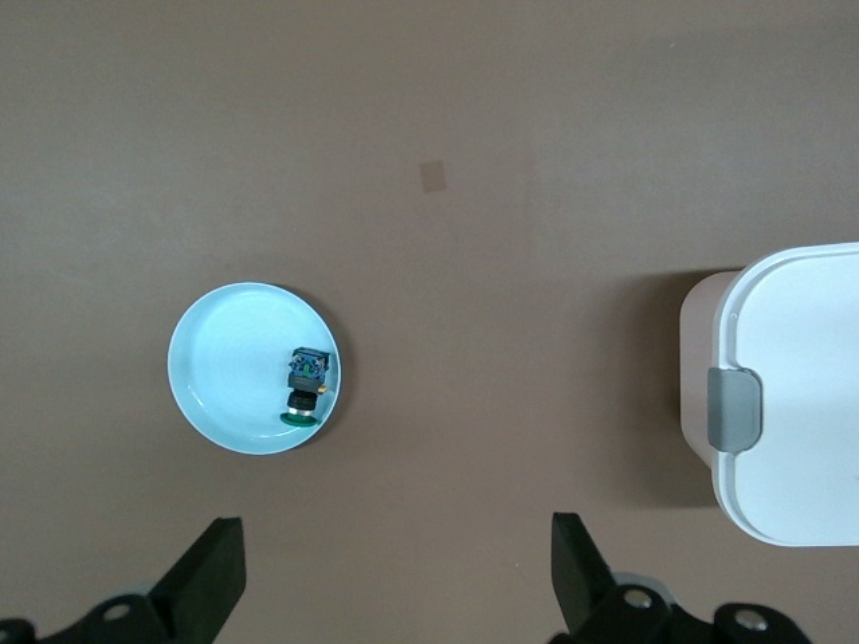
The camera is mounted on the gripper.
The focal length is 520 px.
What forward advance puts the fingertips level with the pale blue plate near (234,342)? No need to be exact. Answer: That'd be 0.40 meters.
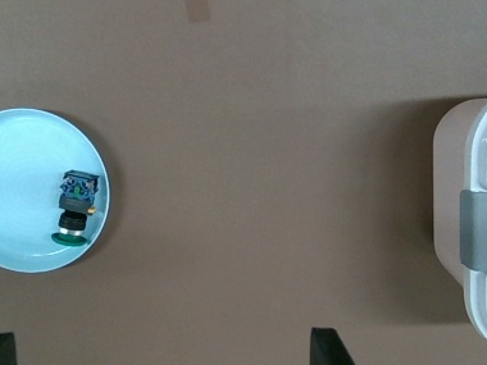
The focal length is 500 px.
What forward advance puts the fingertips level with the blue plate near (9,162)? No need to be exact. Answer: That'd be 0.40 meters.
